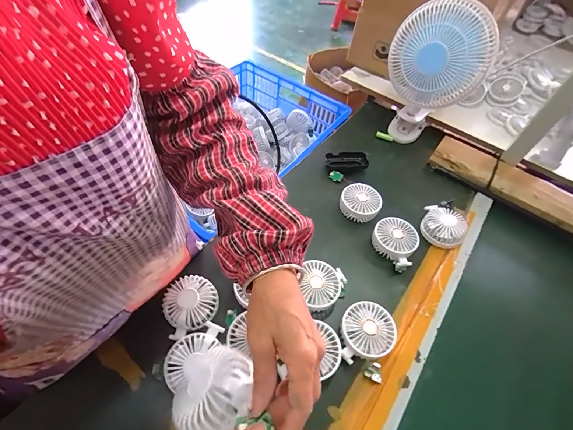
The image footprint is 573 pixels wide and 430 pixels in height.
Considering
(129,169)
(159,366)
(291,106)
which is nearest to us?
(129,169)

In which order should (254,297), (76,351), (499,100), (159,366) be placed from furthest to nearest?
1. (499,100)
2. (159,366)
3. (76,351)
4. (254,297)

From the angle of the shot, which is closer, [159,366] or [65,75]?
[65,75]

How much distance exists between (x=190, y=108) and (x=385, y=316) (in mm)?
437

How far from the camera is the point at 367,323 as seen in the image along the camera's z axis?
0.483 m

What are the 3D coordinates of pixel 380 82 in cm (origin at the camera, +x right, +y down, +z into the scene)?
(29.3, -41.2, 91.1)

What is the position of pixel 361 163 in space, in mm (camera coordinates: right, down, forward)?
(190, -131, 750)

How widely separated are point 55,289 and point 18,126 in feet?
0.539

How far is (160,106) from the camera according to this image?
0.880ft

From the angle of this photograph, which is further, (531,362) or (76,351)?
(531,362)

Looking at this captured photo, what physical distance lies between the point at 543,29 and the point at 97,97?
1879mm

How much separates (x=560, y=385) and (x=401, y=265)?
0.308 meters

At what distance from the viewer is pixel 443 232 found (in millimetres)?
601

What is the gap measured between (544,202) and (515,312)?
0.259 m

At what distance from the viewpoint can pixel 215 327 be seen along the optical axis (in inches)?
18.29

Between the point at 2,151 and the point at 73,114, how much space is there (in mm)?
38

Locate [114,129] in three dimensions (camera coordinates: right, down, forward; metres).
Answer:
(-0.109, -0.055, 0.186)

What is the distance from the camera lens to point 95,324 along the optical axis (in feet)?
1.212

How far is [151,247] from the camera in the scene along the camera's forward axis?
0.339 metres

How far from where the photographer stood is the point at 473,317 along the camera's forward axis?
60.3 cm

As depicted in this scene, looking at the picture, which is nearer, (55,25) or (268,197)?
(55,25)

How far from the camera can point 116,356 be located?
45.7cm

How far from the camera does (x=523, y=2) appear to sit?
1328mm
